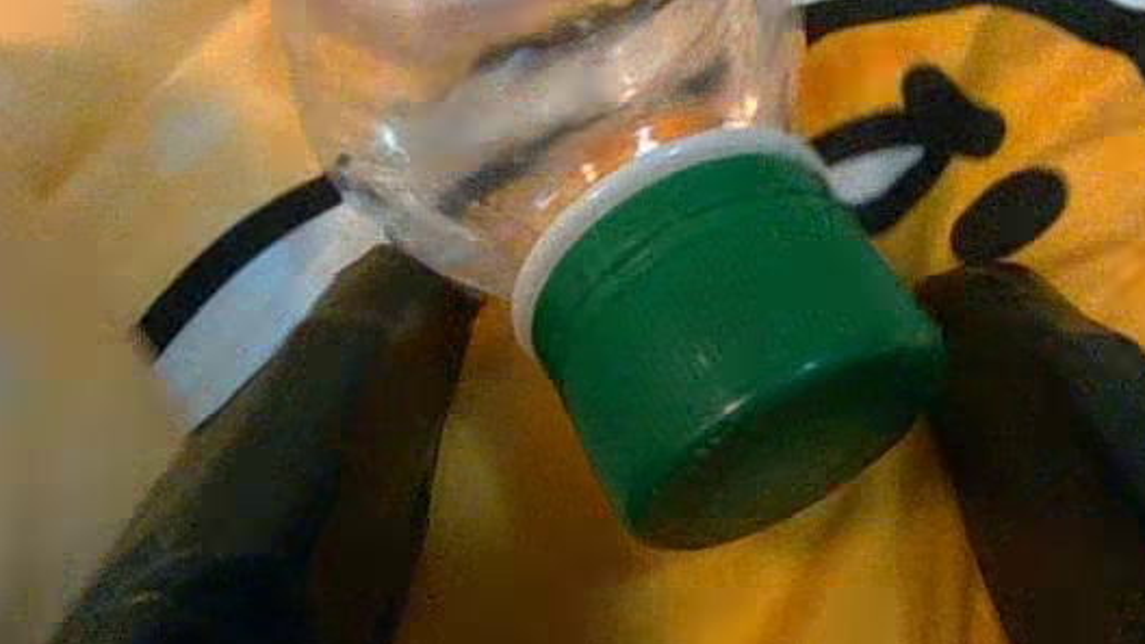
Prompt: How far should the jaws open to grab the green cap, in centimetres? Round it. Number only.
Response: 3

